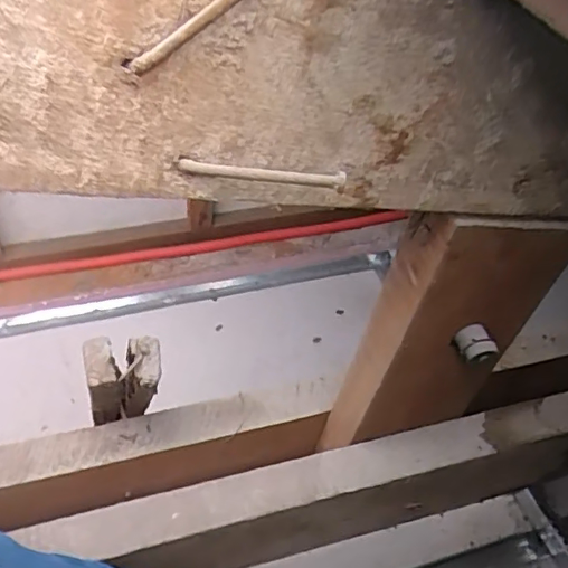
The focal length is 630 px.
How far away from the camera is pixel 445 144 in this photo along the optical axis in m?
0.335

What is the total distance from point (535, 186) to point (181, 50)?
0.781ft

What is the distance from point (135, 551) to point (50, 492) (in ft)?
0.381

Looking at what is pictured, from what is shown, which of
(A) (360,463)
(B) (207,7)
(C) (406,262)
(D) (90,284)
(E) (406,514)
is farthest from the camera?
(D) (90,284)

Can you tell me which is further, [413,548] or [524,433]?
[413,548]

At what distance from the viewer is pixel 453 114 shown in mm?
320

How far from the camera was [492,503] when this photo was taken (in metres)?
1.073

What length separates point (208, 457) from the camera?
58.4 cm

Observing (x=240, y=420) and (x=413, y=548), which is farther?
(x=413, y=548)

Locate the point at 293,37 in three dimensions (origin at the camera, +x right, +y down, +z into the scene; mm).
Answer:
(4, -100, 260)

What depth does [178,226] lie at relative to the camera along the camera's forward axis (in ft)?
4.512

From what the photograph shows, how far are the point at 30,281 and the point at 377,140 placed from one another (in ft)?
3.567

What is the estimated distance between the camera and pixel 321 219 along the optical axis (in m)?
1.405

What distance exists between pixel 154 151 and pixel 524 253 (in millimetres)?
272

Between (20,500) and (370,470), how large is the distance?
312 mm

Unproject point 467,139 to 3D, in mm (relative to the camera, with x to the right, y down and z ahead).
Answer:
(96, -75, 337)

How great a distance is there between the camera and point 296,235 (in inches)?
56.43

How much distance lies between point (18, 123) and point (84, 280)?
1082 mm

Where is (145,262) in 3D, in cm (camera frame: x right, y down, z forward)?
(-29.4, -4.6, 132.3)

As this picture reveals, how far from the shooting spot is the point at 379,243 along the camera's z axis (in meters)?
1.462

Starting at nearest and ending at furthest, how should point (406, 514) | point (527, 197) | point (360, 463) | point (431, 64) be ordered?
1. point (431, 64)
2. point (527, 197)
3. point (360, 463)
4. point (406, 514)

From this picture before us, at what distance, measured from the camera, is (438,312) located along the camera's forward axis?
0.453 metres
